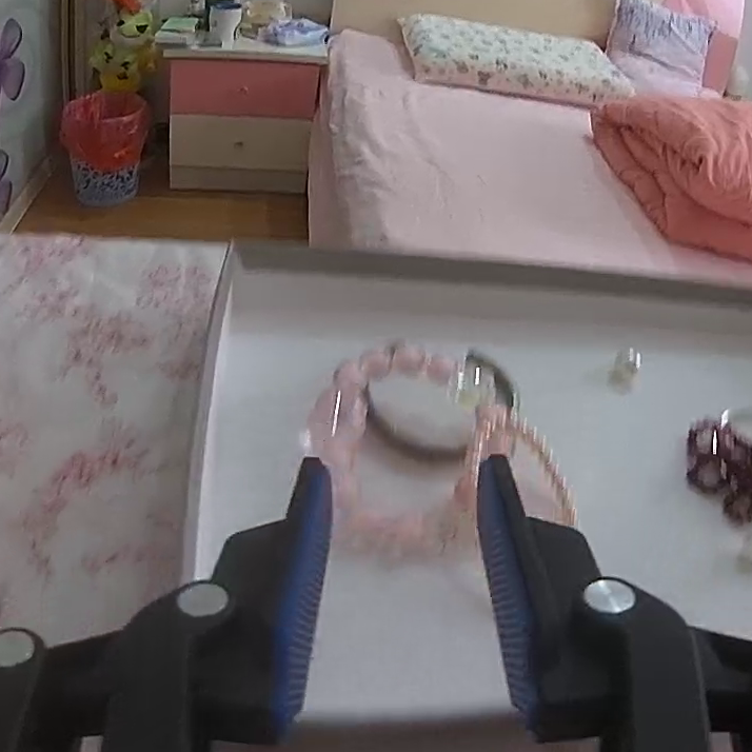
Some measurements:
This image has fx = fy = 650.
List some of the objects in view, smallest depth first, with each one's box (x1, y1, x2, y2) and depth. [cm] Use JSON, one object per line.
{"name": "pearl earring", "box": [609, 348, 642, 391], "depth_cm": 30.8}
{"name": "red trash can", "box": [60, 91, 151, 207], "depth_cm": 163.3}
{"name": "floral pillow", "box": [400, 15, 634, 106], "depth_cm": 165.6}
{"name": "pink nightstand", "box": [163, 38, 328, 193], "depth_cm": 179.1}

